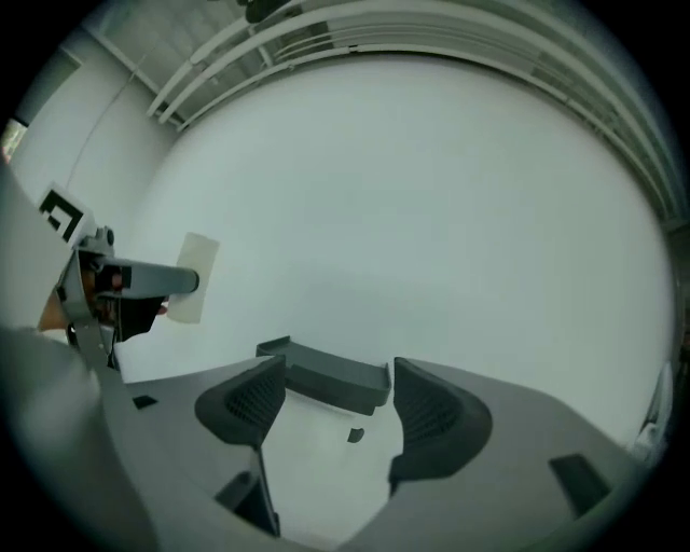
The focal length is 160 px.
pixel (313, 313) vs pixel (247, 185) farther:
pixel (247, 185)
pixel (220, 192)–pixel (209, 169) distance:
8.3 in
pixel (209, 169) depth (from camera):
17.4 in
pixel (220, 192) camera distance:
15.3 in
farther one between pixel (252, 384) and pixel (262, 330):
pixel (262, 330)
pixel (247, 185)–pixel (313, 313) distance:
15.1 in
